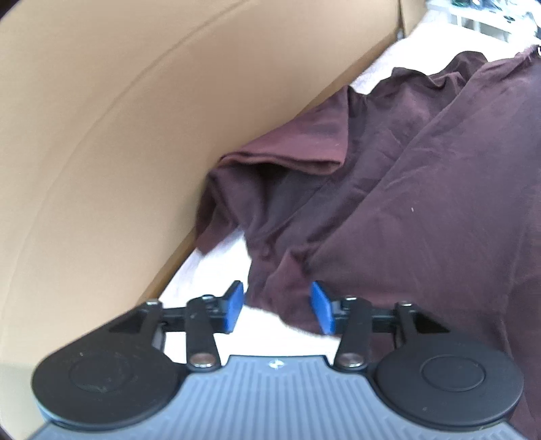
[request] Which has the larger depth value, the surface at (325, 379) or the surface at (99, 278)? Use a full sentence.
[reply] Looking at the surface at (325, 379) and the surface at (99, 278), the one further back is the surface at (99, 278).
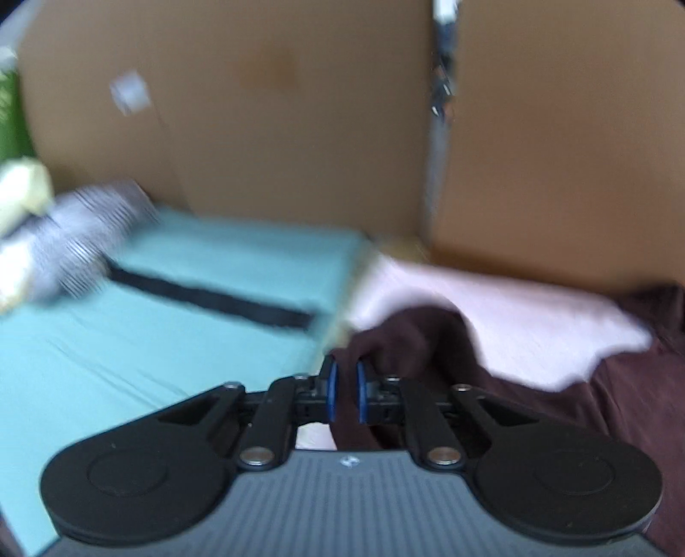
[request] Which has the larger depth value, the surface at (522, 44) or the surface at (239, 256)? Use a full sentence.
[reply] Looking at the surface at (522, 44) and the surface at (239, 256), the one further back is the surface at (239, 256).
